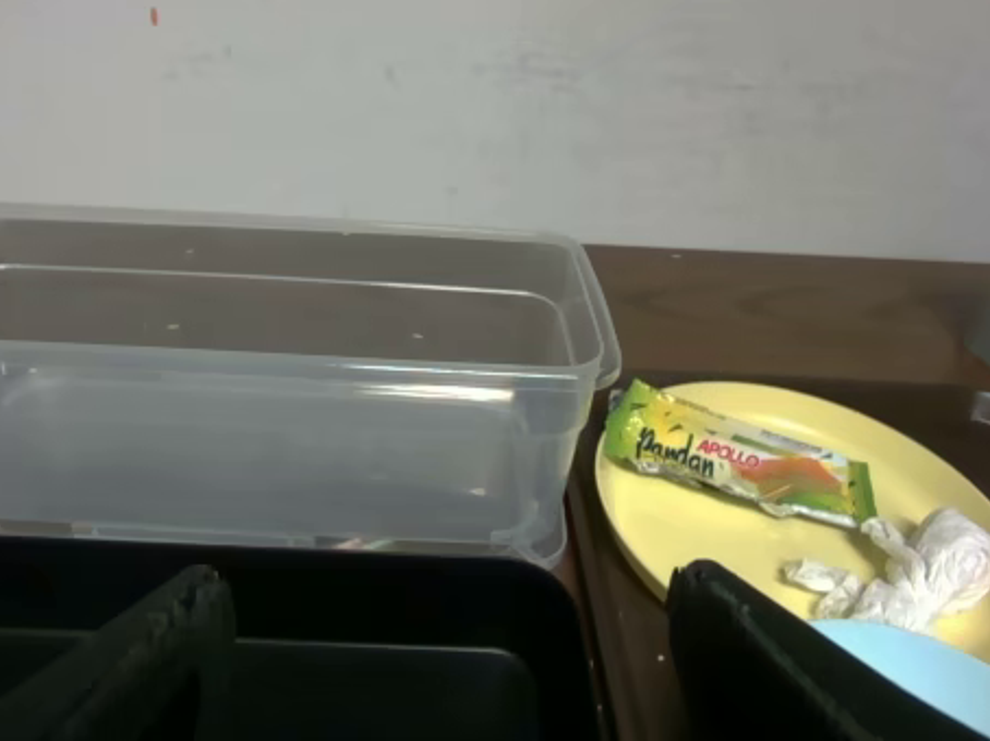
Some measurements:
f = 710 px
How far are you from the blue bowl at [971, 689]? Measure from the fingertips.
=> 8.9 inches
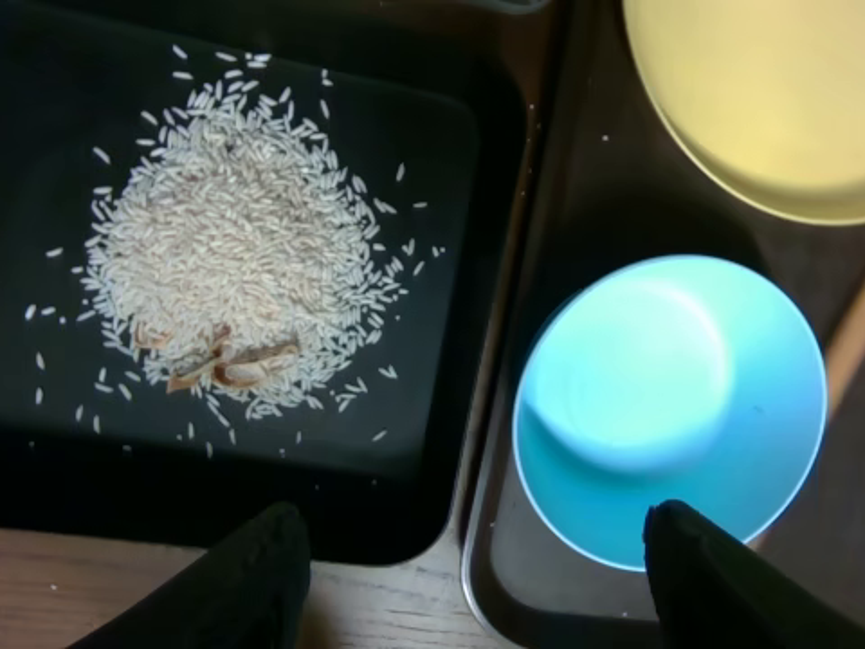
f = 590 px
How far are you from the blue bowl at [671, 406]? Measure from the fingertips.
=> 7.4 inches
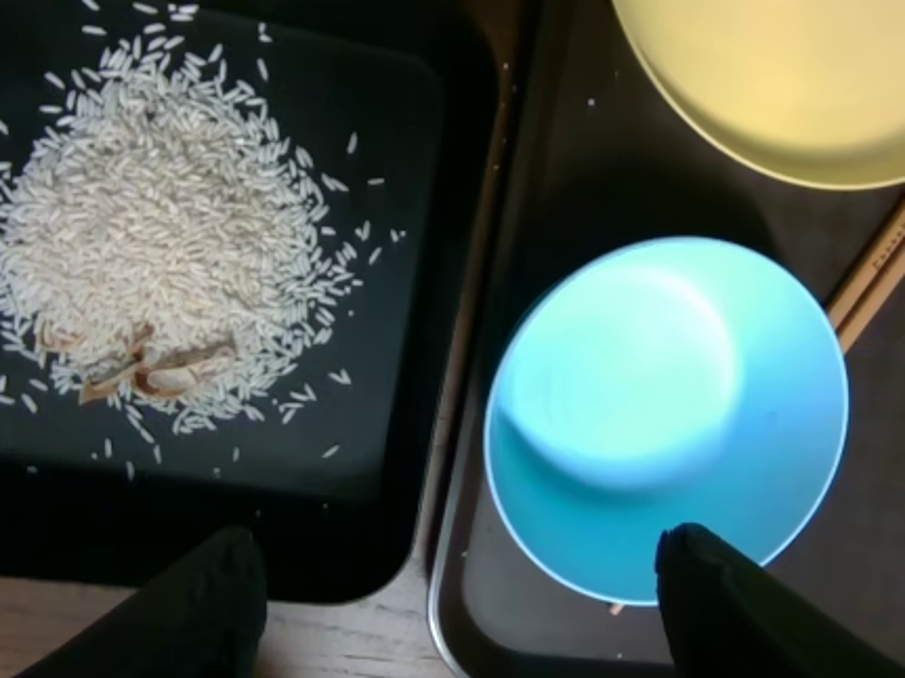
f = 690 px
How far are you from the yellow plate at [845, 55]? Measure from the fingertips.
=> 9.7 inches
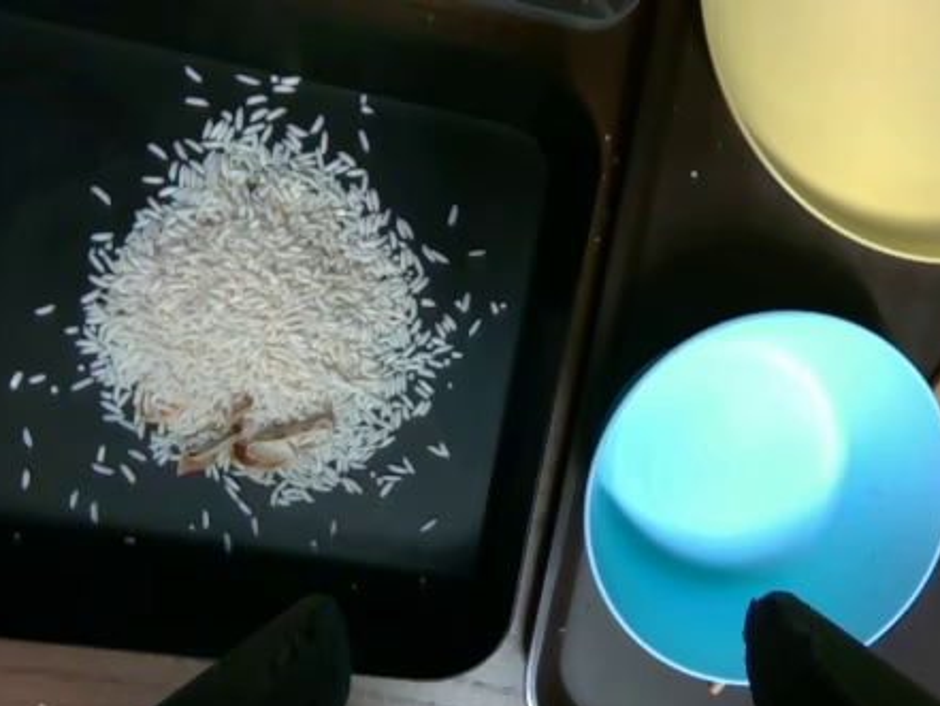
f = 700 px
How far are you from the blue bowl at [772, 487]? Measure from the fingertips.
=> 7.4 inches
